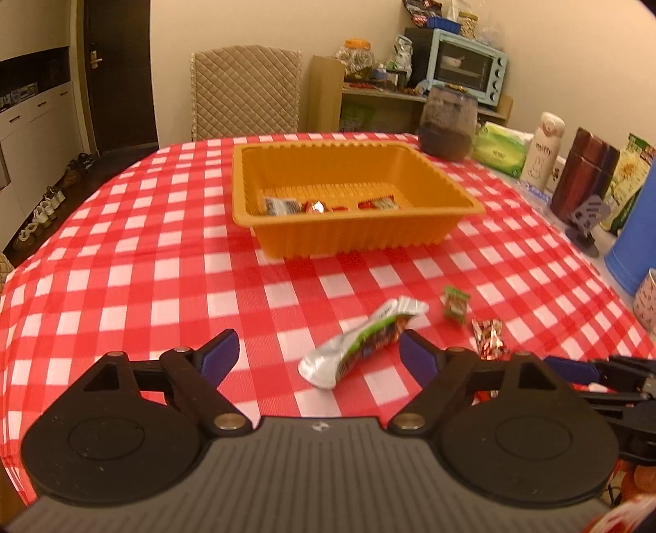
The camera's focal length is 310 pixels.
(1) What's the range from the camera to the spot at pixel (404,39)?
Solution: ~112.1 cm
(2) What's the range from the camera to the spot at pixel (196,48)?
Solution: ~104.3 cm
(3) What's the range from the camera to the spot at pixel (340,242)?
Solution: ~32.5 cm
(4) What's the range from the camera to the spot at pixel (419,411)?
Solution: ~6.2 cm
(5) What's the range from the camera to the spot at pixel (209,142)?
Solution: ~59.7 cm
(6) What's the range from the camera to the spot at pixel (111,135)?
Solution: ~242.9 cm
